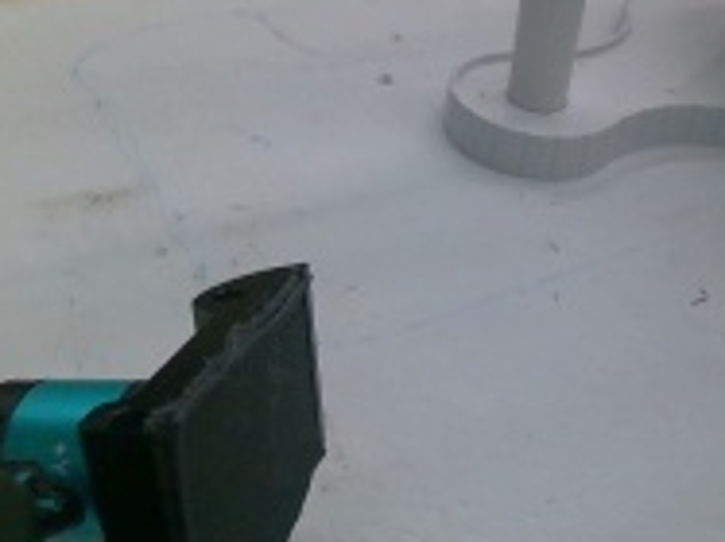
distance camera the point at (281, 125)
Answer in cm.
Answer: 28.2
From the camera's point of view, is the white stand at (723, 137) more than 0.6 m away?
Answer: no
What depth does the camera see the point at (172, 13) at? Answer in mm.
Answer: 340
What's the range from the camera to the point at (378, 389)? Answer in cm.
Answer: 19.7
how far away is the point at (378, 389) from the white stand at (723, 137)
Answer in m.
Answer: 0.168
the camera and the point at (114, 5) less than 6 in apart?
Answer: no
